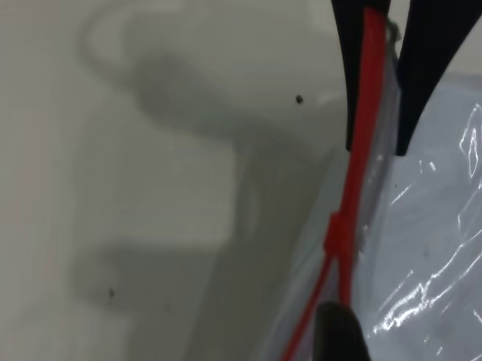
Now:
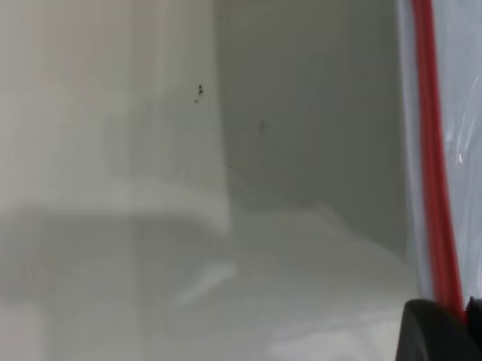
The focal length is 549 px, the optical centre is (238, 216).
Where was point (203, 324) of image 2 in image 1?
out of view
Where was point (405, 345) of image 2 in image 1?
on the gripper
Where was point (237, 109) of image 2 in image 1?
[153, 293]
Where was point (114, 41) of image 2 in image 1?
[42, 267]
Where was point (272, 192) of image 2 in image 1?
[196, 354]
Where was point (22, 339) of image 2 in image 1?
out of view
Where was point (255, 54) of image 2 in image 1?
[159, 244]
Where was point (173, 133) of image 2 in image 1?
[102, 327]
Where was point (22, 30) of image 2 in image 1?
out of view
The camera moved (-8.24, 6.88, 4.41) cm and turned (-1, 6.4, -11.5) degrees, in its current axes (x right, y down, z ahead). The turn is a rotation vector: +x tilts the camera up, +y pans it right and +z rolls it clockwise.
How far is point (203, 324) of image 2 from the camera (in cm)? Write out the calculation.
In image 1: out of view, so can't triangulate
Depth by eye ≈ 23.1 cm
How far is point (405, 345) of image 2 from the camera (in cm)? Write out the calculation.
In image 1: it moves with the camera, so can't triangulate
Depth by eye ≈ 12.2 cm
